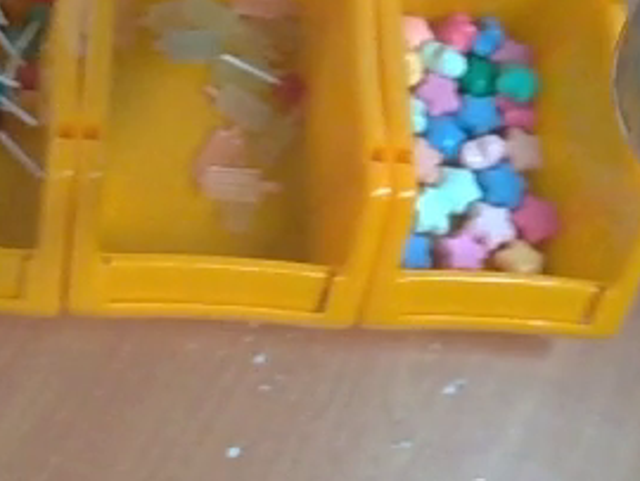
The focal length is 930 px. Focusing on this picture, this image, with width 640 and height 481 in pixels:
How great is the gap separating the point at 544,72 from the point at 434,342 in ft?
0.483

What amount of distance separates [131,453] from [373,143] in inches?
6.25

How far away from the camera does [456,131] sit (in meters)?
0.457

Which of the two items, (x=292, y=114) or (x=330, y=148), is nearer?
(x=330, y=148)

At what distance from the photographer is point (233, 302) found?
1.239 feet

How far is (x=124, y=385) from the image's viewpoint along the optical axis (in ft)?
1.264

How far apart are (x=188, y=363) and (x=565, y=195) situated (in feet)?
0.634

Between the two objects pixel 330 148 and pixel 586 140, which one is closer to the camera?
pixel 330 148

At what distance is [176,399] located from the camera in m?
0.390

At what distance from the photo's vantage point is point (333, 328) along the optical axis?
1.385 feet

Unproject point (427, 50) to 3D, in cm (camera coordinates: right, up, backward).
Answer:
(5.2, 9.4, -46.5)

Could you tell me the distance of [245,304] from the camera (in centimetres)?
37.9

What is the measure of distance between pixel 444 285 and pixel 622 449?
124mm

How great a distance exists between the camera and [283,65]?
0.453m

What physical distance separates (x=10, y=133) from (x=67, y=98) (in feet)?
0.257

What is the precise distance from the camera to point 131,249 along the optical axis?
1.319 ft

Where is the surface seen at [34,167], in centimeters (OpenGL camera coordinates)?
(-12.7, 3.3, -40.0)

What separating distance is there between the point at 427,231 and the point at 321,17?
11.0cm

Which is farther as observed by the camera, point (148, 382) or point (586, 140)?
point (586, 140)

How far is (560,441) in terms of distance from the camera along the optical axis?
43.7 centimetres

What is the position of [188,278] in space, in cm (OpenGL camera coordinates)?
(-5.2, -1.5, -36.5)
